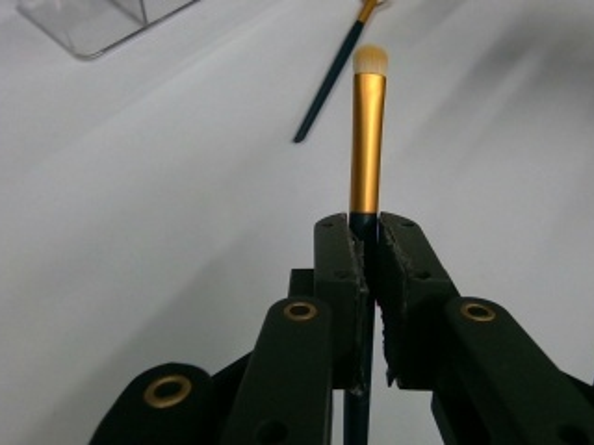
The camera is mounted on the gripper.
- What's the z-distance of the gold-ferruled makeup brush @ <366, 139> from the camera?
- 9.3 cm.
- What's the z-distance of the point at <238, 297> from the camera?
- 18.8 cm.
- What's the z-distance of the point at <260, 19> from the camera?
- 26.6 cm.
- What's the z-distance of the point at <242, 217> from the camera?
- 20.5 cm.
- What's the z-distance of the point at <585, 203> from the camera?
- 24.2 cm.
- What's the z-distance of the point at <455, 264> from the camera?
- 21.0 cm.
